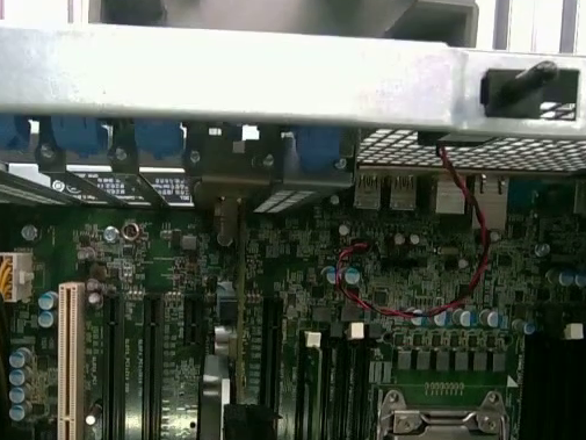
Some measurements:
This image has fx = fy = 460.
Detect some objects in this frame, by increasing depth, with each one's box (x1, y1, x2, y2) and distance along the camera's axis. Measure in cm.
1. blue plastic clip: [51, 116, 108, 156], 11.4 cm
2. blue plastic clip: [135, 120, 185, 160], 11.5 cm
3. blue plastic clip: [294, 127, 343, 172], 11.6 cm
4. blue silver capacitor: [37, 290, 58, 311], 22.8 cm
5. blue silver capacitor: [37, 311, 57, 329], 22.8 cm
6. blue silver capacitor: [8, 347, 32, 369], 22.9 cm
7. blue silver capacitor: [343, 267, 361, 286], 23.2 cm
8. black memory slot: [259, 297, 283, 412], 23.8 cm

